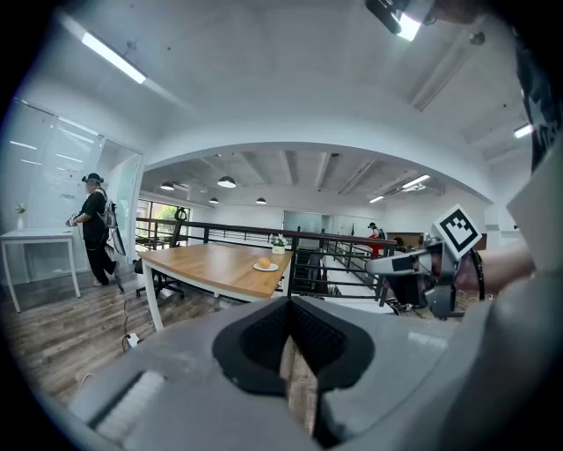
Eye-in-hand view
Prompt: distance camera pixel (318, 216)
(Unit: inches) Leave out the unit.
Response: 220.9

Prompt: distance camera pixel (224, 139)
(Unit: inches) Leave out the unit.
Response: 62.7

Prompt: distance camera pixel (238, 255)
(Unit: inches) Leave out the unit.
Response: 39.0

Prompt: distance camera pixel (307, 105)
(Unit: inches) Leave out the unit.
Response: 54.9

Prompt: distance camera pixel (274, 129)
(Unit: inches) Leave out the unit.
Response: 57.7

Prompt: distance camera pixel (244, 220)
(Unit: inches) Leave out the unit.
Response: 228.6

